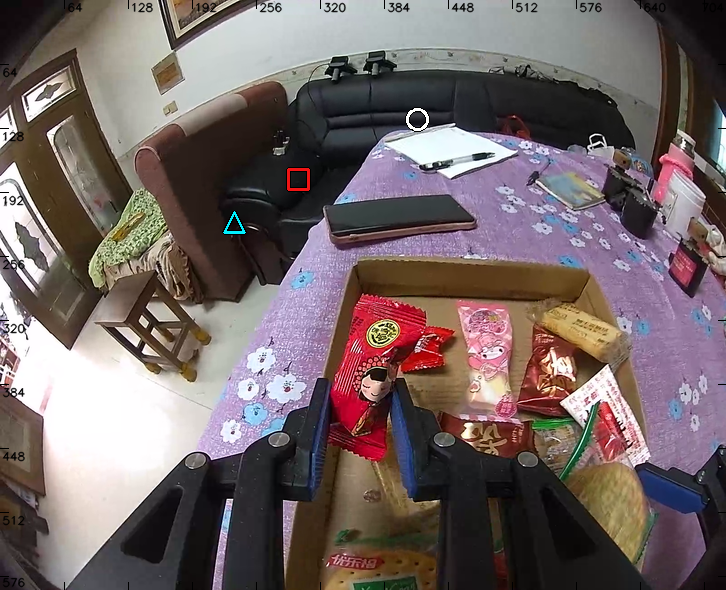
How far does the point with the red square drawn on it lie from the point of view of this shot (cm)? Roughly 110.2 centimetres.
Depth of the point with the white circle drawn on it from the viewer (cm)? Roughly 104.9 centimetres.
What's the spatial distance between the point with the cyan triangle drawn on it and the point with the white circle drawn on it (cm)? Roughly 97.3 centimetres.
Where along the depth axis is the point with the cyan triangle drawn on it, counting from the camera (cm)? Roughly 113.3 centimetres.
